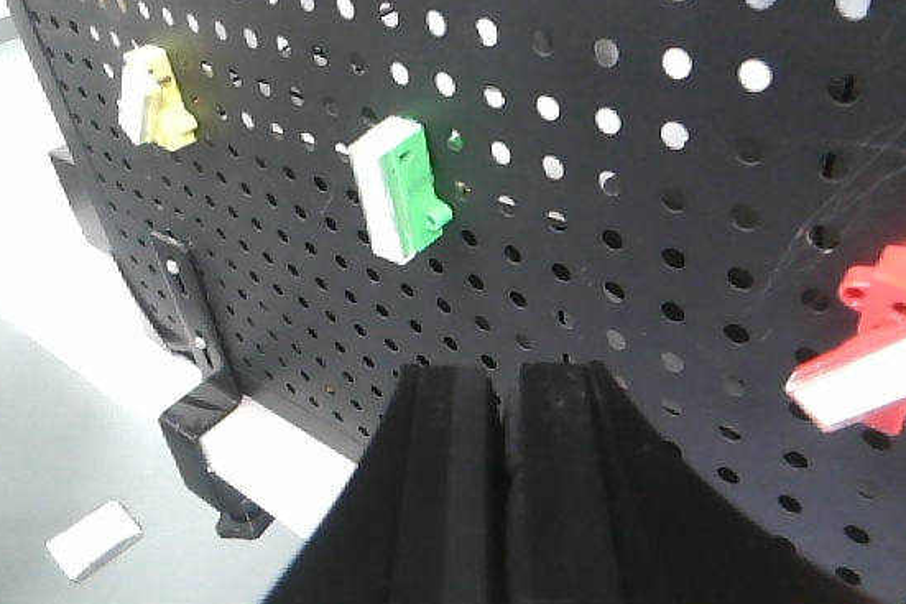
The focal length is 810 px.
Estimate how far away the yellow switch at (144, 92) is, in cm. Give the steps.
Physical size ≈ 3.7 cm
Endpoints: (127, 53), (170, 150)
Size in the image = √((170 - 127)² + (150 - 53)²) = 106 px
Distance = focal length · physical size / size in the image = 810 · 3.7 / 106 = 28.3 cm
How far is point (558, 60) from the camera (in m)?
0.193
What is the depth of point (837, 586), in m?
0.067
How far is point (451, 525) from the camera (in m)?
0.081
